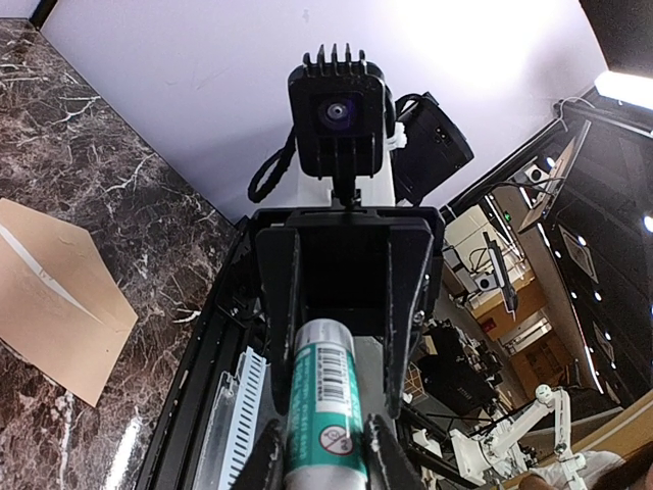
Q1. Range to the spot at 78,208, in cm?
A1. Estimated at 38.8 centimetres.

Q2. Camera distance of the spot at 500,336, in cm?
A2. 502.2 centimetres, roughly.

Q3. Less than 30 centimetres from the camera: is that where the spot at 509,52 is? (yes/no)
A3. No.

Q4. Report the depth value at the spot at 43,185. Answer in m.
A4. It's 0.352 metres away.

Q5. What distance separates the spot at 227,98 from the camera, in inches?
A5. The camera is 25.7 inches from the spot at 227,98.

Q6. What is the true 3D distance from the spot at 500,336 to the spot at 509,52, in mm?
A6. 5450 millimetres

